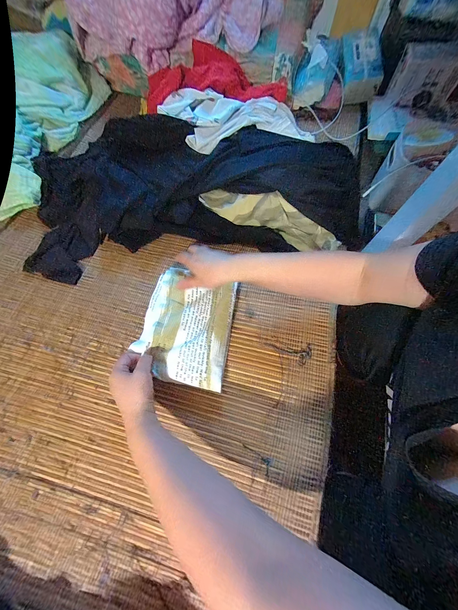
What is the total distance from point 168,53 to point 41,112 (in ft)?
1.22

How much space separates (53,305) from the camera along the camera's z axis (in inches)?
16.78

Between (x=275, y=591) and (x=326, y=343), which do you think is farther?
(x=326, y=343)

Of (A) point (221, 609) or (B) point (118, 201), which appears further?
(B) point (118, 201)

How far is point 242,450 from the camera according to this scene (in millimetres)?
333

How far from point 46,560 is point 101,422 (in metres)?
0.17

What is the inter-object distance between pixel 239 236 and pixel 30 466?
0.54 metres

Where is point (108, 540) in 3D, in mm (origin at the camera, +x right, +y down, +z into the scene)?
(-170, 333, 298)

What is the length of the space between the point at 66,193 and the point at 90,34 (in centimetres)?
49.0

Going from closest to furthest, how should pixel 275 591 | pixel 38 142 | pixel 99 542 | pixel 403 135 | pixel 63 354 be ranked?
1. pixel 275 591
2. pixel 99 542
3. pixel 63 354
4. pixel 403 135
5. pixel 38 142

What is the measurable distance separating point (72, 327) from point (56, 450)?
0.21 meters

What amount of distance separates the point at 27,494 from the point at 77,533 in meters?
0.10

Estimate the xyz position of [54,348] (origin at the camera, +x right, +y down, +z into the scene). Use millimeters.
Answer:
(-328, 82, 398)

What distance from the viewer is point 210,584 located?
0.18m

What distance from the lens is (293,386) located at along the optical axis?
1.174 ft

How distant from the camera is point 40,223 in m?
0.49

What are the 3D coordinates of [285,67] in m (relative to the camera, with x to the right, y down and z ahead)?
(0.145, -0.614, 0.547)

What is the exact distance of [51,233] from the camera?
19.18 inches

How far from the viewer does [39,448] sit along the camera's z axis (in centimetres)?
34.2

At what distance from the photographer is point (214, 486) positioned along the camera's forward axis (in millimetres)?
239

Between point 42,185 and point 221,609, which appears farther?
point 42,185

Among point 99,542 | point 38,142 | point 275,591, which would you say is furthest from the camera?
point 38,142

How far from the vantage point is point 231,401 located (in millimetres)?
362
